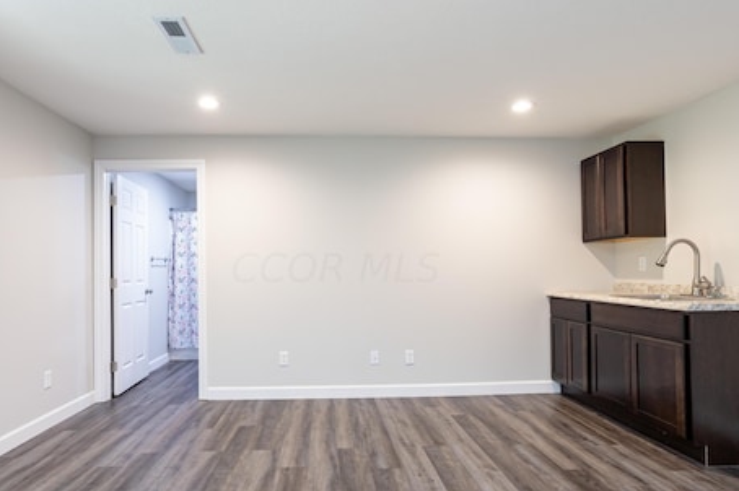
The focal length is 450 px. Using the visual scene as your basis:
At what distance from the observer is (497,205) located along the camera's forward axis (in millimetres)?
4392

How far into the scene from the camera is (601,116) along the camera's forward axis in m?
3.89

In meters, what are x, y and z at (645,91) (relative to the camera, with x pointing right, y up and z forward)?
(1.94, 1.08, 3.39)

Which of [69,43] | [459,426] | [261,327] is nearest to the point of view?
[69,43]

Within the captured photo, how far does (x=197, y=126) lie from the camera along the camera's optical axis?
12.5 ft

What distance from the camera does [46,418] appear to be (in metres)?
3.06

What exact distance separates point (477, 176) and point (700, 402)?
8.04 ft

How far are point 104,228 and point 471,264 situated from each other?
11.3ft

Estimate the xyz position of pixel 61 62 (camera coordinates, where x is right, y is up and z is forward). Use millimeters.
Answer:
(-1863, 1097, 2596)

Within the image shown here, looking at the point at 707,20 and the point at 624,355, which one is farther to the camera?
the point at 624,355

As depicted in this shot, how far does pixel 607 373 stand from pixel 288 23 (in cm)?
334

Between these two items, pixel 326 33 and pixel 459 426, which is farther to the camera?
pixel 459 426

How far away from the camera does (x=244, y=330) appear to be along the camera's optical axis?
13.1ft

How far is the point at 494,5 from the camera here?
2.23m

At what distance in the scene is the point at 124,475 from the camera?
7.82ft

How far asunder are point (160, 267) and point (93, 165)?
1879 millimetres

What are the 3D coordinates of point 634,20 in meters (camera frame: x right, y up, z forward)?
(1.32, 1.13, 2.43)

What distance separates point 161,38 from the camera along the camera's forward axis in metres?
2.38

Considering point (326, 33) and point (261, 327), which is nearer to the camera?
point (326, 33)

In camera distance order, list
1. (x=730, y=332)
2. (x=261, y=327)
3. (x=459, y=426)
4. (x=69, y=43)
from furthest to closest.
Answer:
(x=261, y=327) > (x=459, y=426) > (x=730, y=332) > (x=69, y=43)

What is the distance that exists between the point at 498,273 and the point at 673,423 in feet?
5.93

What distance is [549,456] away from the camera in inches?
111

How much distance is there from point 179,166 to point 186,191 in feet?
8.57
